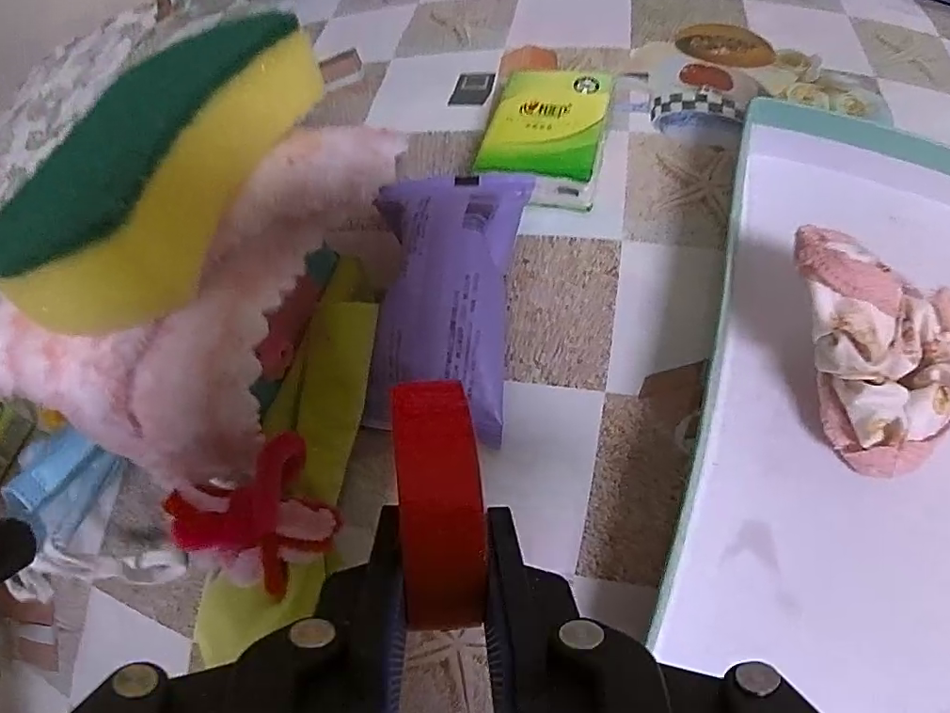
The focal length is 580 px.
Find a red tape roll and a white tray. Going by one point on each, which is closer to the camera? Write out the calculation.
Red tape roll: pixel (445, 542), depth ≈ 10.0 cm
White tray: pixel (889, 580), depth ≈ 13.3 cm
Depths: 10.0 < 13.3
Closer to the camera: red tape roll
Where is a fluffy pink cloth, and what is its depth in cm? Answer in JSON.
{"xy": [157, 393], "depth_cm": 14.0}
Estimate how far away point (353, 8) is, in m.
0.338
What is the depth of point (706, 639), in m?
0.147
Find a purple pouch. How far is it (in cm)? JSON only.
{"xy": [439, 325], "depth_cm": 19.1}
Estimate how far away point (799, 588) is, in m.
0.144
